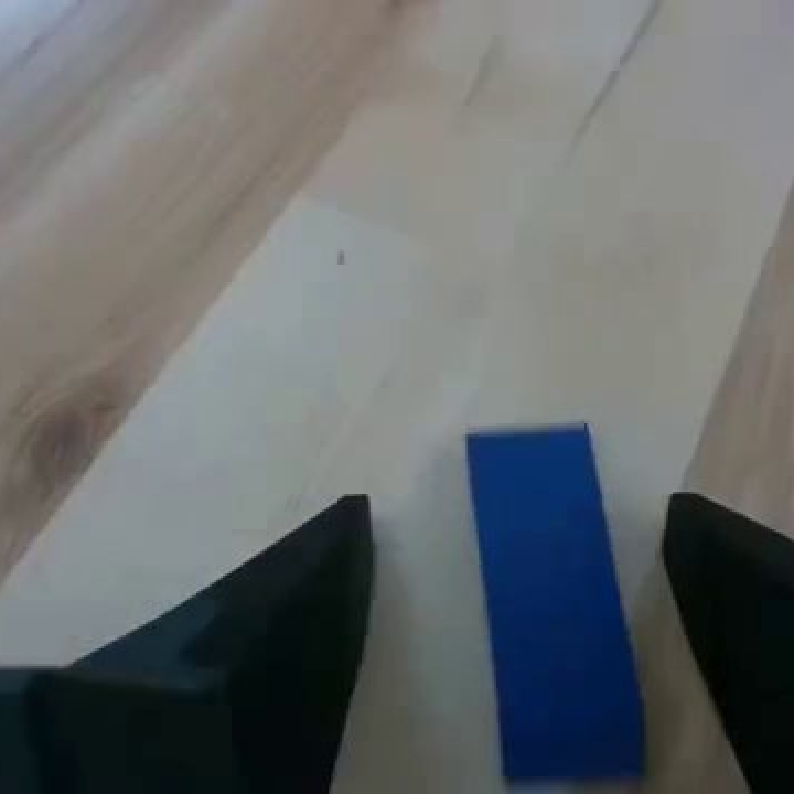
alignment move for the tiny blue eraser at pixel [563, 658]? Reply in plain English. 0.4 cm right and 0.4 cm down should do it.
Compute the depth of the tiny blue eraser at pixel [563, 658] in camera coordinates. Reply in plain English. Roughly 8.8 cm from the viewpoint.
